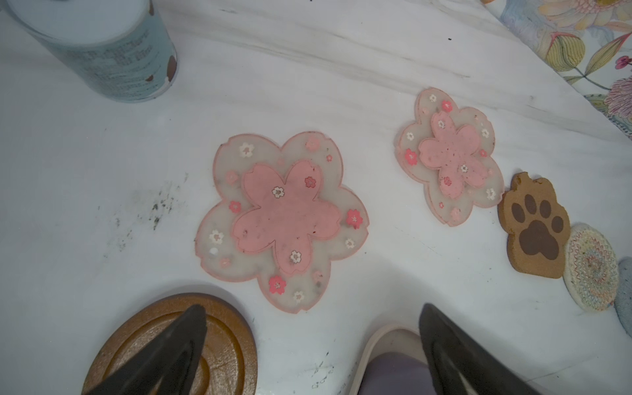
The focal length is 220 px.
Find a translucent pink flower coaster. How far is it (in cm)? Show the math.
Position in the image: (288, 223)
Opposite edges: (219, 203), (366, 237)
Apparent size = √((366 - 219)² + (237 - 203)²) = 151 px
Physical size ≈ 14.0 cm
Distance = focal length · physical size / apparent size = 220 · 14.0 / 151 = 20.4 cm
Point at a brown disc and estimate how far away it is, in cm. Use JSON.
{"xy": [227, 368], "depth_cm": 16.5}
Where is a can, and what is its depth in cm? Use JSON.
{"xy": [108, 39], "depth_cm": 13.7}
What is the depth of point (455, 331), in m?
0.08
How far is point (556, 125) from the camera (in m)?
0.33
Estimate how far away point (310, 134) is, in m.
0.22
